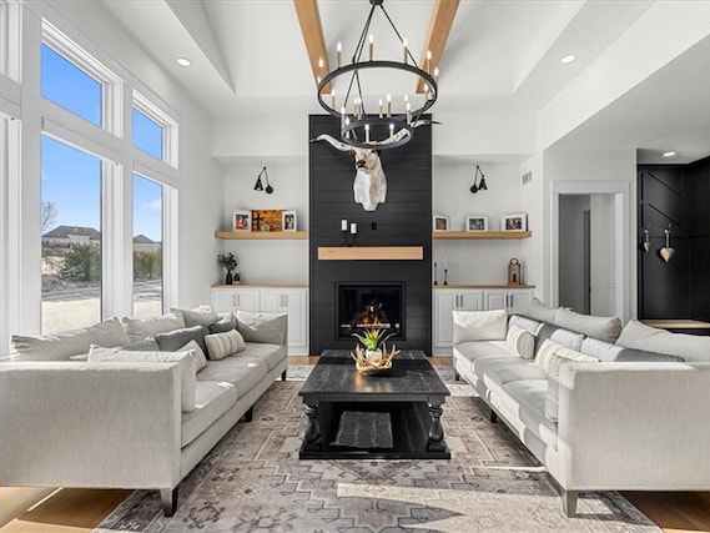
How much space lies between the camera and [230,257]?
606 cm

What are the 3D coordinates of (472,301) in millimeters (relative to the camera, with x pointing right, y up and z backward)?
(1584, -471, -5569)

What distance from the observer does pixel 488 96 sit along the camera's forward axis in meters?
4.97

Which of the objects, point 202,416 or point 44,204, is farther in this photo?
point 44,204

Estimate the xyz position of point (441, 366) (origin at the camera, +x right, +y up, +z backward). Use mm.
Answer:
(1052, -1216, -5048)

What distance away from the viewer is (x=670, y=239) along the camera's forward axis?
6.05m

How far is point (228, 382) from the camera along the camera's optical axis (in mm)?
2907

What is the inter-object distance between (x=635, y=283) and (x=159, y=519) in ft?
18.5

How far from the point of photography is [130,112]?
387cm

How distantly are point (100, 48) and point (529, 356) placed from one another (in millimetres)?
4291

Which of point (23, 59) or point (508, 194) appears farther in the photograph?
point (508, 194)

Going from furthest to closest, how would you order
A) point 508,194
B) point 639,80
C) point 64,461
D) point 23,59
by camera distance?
point 508,194
point 639,80
point 23,59
point 64,461

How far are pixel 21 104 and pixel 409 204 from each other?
404 centimetres

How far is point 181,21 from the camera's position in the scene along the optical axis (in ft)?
11.7

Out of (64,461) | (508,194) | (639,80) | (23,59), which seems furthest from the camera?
(508,194)

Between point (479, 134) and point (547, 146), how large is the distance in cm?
87

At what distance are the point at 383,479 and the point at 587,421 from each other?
3.69 ft

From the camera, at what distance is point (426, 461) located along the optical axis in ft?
8.39

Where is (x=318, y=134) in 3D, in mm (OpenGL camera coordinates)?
(-481, 1777, -5626)

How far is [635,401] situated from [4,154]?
150 inches

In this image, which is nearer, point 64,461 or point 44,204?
point 64,461

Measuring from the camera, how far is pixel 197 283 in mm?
5343

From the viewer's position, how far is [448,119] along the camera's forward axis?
557 centimetres
